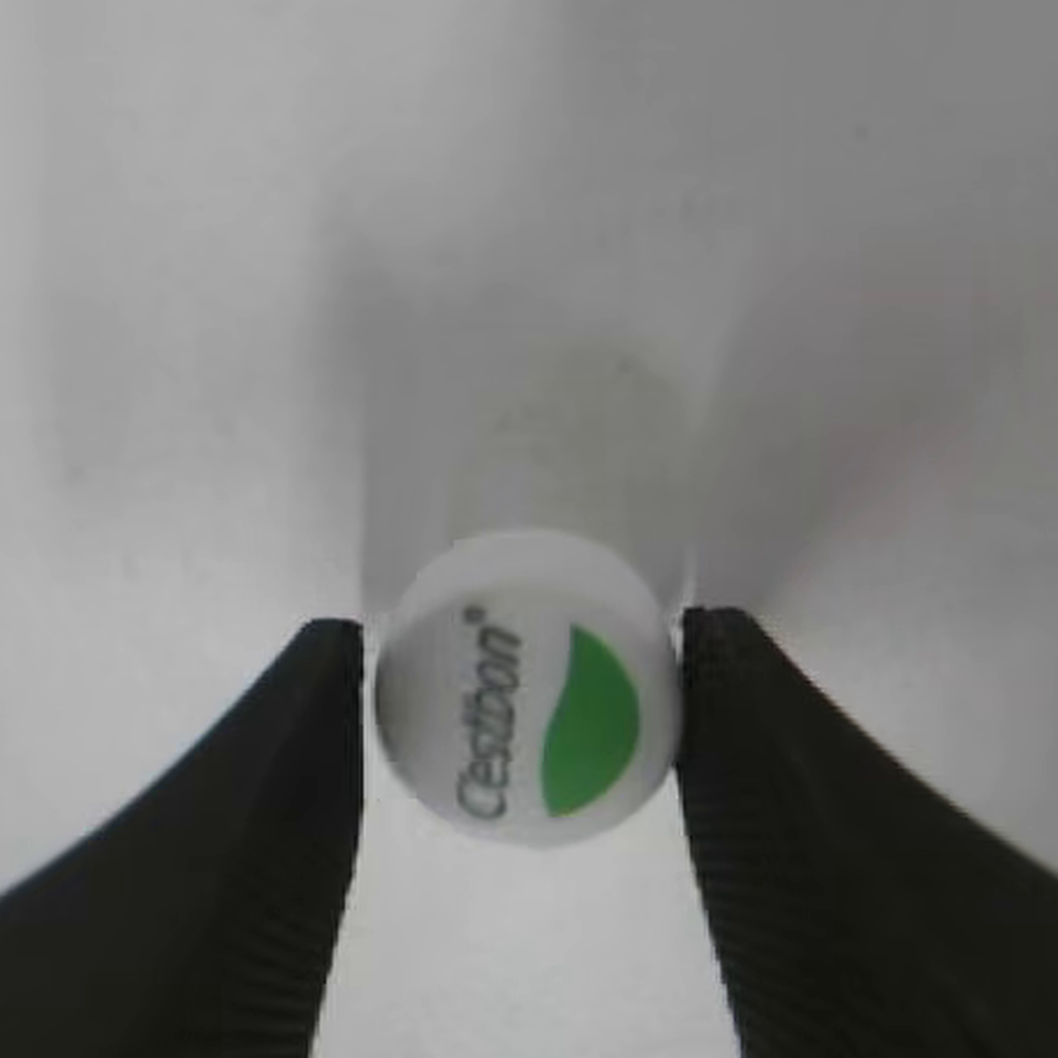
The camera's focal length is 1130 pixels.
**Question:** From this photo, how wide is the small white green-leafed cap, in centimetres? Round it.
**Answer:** 3 centimeters

